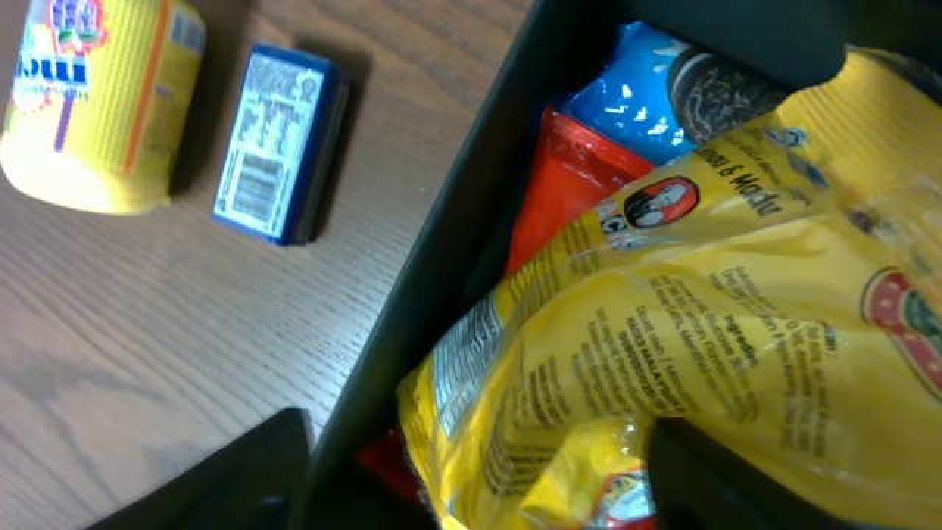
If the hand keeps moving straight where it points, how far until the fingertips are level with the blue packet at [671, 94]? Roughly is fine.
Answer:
3 inches more.
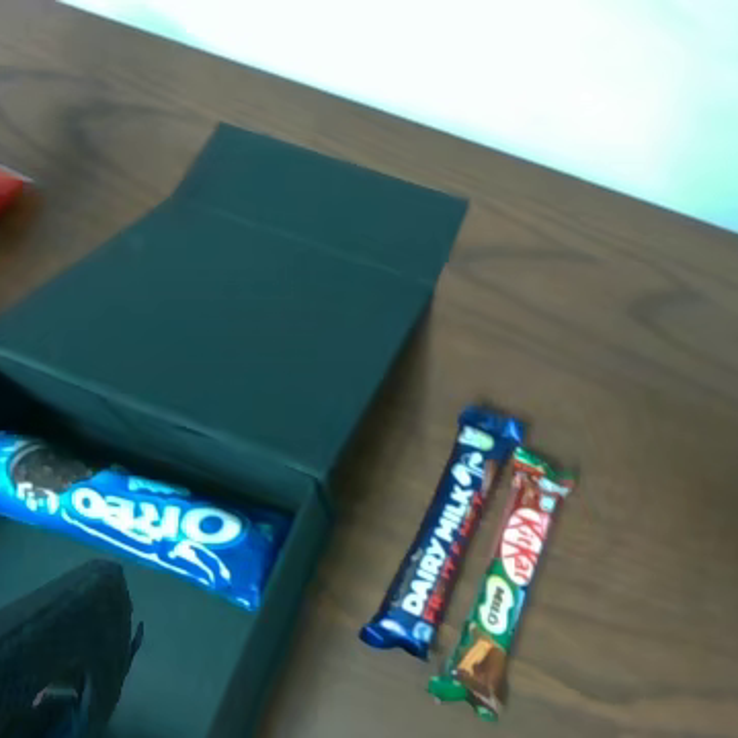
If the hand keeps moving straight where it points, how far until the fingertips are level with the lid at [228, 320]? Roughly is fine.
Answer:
11 inches more.
